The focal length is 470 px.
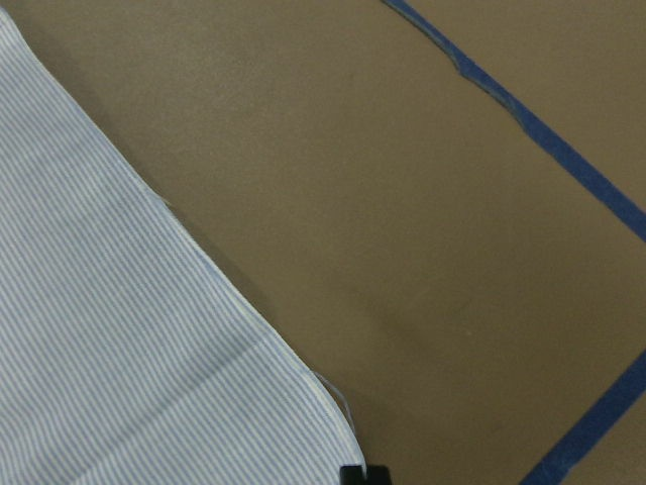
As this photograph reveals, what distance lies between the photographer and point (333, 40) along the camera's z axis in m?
0.227

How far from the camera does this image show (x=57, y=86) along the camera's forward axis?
0.224m

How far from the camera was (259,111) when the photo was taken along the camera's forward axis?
218mm

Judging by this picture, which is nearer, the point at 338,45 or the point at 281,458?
the point at 281,458

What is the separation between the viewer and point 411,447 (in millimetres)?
179

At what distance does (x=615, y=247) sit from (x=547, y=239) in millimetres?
28

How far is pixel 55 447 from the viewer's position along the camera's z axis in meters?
0.178

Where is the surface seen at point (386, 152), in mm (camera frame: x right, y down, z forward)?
(28, -40, 211)

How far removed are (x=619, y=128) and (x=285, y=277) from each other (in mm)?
164

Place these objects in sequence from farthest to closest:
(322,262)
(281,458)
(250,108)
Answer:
1. (250,108)
2. (322,262)
3. (281,458)

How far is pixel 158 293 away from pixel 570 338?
170 mm

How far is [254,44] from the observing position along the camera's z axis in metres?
0.228

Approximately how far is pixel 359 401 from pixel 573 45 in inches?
7.56

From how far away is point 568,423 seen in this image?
7.06 inches

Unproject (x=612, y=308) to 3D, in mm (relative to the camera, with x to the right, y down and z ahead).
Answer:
(117, 28, 190)

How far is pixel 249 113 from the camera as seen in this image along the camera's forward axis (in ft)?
0.716

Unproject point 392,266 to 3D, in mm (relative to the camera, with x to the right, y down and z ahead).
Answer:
(29, 11, 198)

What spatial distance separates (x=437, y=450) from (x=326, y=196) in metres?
0.112

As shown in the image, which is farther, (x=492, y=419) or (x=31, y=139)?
(x=31, y=139)

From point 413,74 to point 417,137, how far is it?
33 millimetres

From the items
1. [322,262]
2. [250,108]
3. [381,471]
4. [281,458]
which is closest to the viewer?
[381,471]

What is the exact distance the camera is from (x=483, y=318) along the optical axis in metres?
0.191

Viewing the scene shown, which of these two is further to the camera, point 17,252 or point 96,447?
point 17,252
